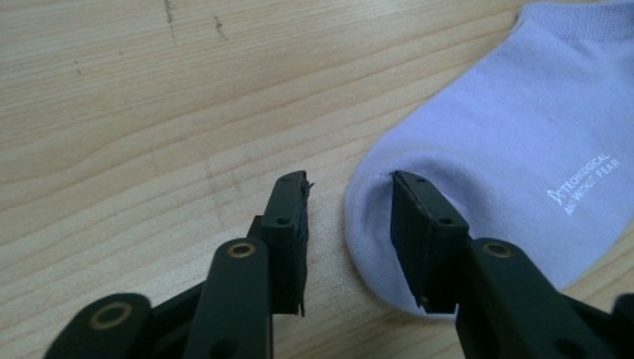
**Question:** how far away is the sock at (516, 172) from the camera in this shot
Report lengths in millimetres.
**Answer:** 117 mm.

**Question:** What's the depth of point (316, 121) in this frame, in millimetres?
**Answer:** 134 mm.

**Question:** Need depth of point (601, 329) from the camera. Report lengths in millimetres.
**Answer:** 58 mm.

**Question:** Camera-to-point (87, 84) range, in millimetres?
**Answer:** 137 mm.

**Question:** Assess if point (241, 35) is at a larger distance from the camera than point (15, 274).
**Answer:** Yes.

